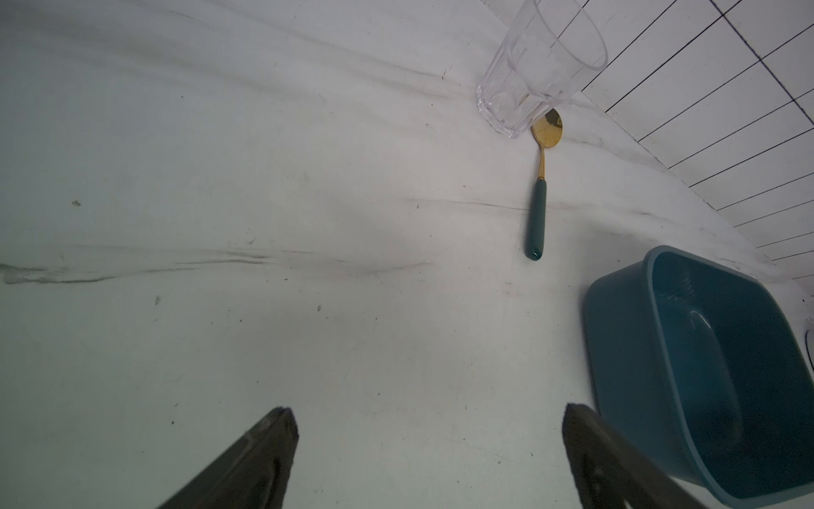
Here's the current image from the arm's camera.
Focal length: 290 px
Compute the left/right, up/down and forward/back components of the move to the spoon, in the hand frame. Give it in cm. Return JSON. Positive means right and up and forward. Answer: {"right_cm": 13.6, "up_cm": 6.2, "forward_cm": 26.8}
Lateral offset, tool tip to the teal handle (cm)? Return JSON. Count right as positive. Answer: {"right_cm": 10.1}
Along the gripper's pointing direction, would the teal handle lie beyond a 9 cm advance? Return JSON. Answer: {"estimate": true}
